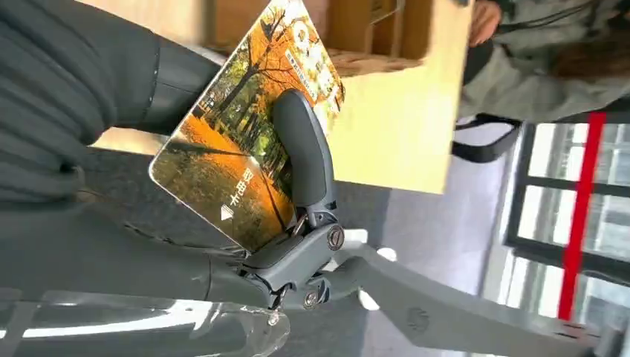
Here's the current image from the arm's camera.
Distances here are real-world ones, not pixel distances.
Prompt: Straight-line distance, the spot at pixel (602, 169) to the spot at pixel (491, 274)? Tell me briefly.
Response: roughly 1225 millimeters

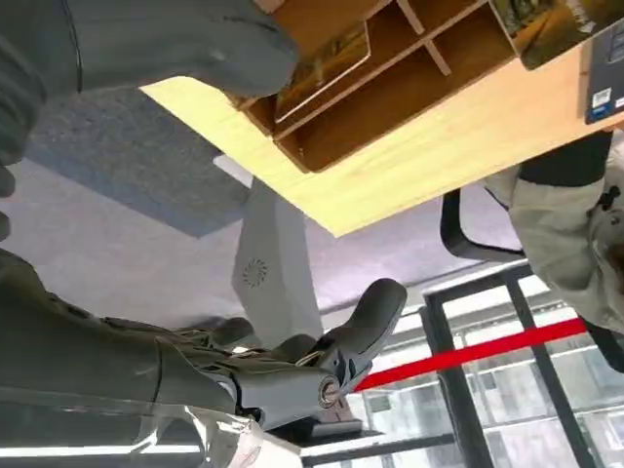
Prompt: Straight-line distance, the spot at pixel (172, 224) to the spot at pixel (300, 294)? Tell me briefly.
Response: roughly 1033 millimeters

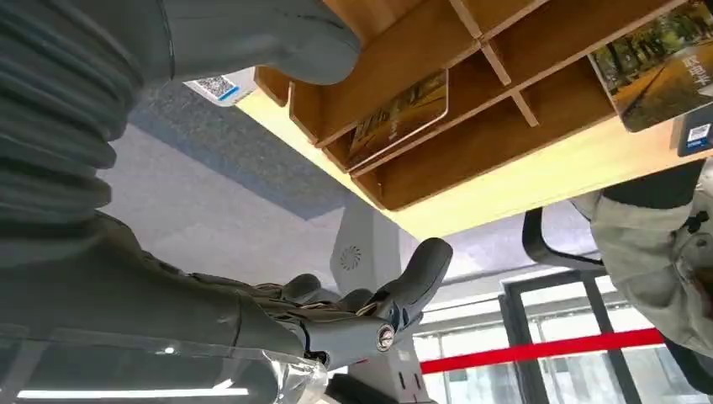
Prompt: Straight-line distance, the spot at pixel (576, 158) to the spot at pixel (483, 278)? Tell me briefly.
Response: roughly 2979 millimeters

